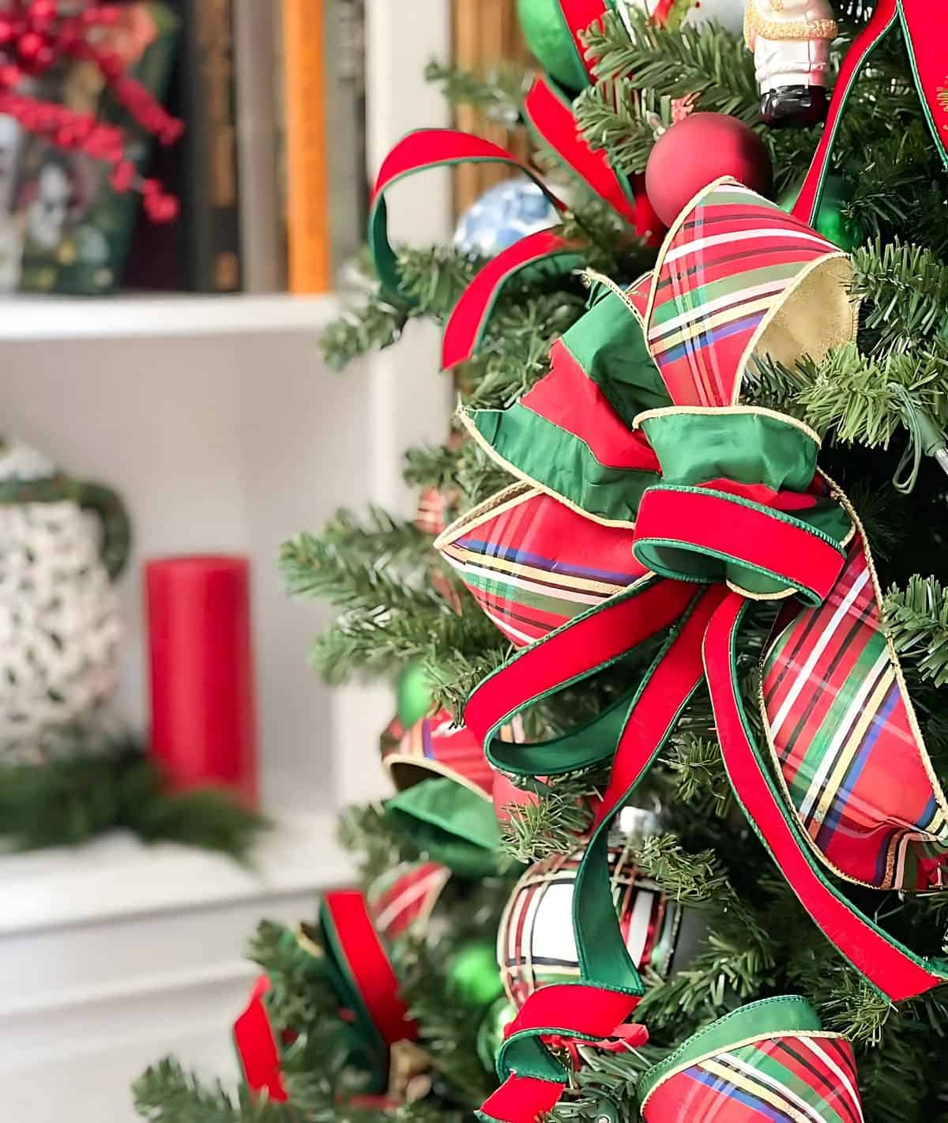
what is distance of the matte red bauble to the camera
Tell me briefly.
Its depth is about 85.8 cm.

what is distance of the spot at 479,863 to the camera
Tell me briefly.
Its depth is about 105.5 cm.

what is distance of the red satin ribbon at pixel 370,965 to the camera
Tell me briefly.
Its depth is about 109.8 cm.

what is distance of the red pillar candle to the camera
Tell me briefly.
Its depth is about 154.5 cm.

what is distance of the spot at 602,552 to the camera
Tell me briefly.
Its depth is about 86.7 cm.

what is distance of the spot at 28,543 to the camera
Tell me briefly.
Its depth is about 145.9 cm.

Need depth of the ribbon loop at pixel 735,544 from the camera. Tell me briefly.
Looks like 77.9 cm.

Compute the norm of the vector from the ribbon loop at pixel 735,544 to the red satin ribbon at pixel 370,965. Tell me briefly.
It's about 41.3 cm.

